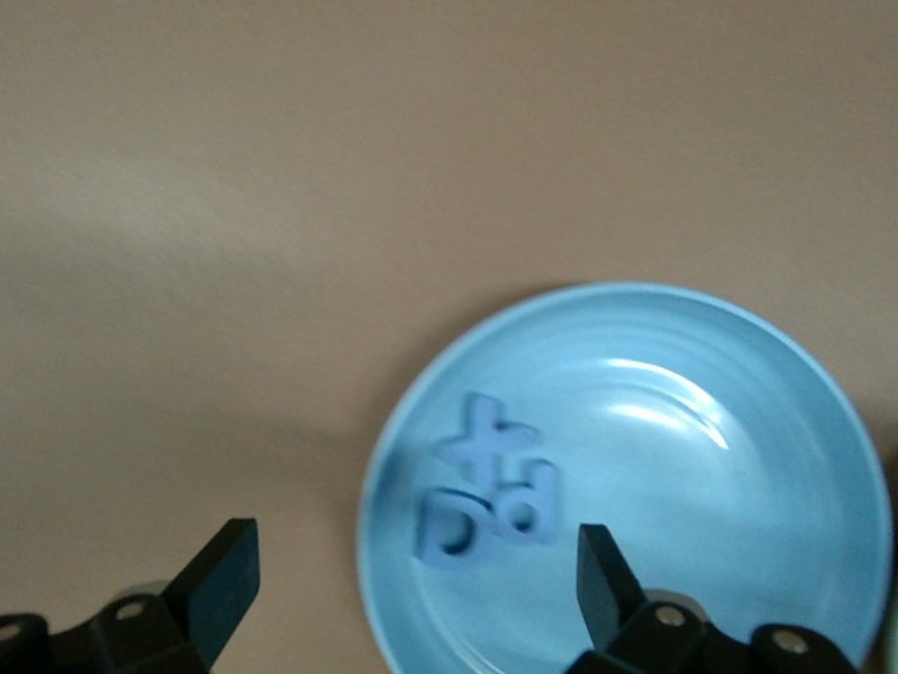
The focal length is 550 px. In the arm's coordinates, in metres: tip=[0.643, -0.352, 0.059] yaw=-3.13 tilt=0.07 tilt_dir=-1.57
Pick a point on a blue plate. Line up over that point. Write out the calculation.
Blue plate: at (730, 421)
Going straight down, the gripper lands at: (428, 494)
Gap right in the picture ~ 0.123 m
Gap up in the picture ~ 0.027 m
Picture right, in the arm's axes = (cos(yaw), sin(yaw)) = (cos(-3.13), sin(-3.13)) = (-1.000, -0.012)
Picture up, in the arm's axes = (-sin(yaw), cos(yaw)) = (0.012, -1.000)
Move = gap right * picture right + gap up * picture up = 0.123 * (-1.000, -0.012) + 0.027 * (0.012, -1.000) = (-0.123, -0.028) m
New position = tip + move = (0.643, -0.352) + (-0.123, -0.028) = (0.520, -0.380) m
Length of the move = sqrt((-0.123)**2 + (-0.028)**2) = 0.126 m
Lined up to begin with (within 0.02 m)? 0.126 >= 0.02, so no
